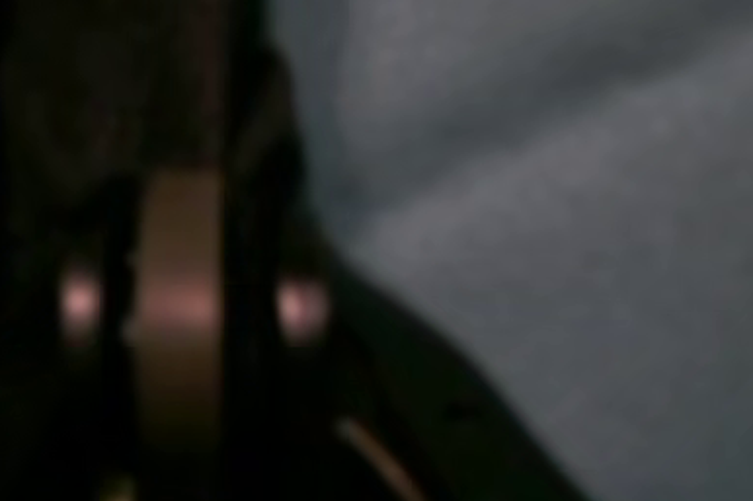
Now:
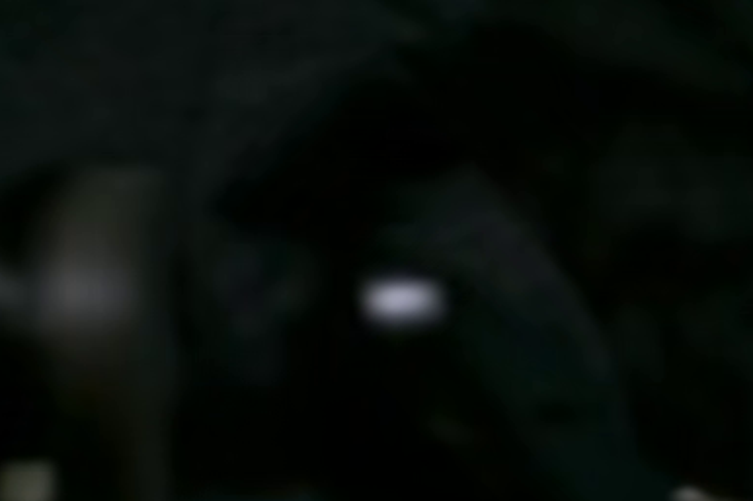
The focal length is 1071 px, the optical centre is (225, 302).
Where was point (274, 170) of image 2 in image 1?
moved
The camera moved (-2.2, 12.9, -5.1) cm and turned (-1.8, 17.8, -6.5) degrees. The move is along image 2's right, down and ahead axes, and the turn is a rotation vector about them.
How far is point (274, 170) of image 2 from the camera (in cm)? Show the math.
Same point in image 1: it moved, so can't triangulate
Depth by eye ~ 12.1 cm
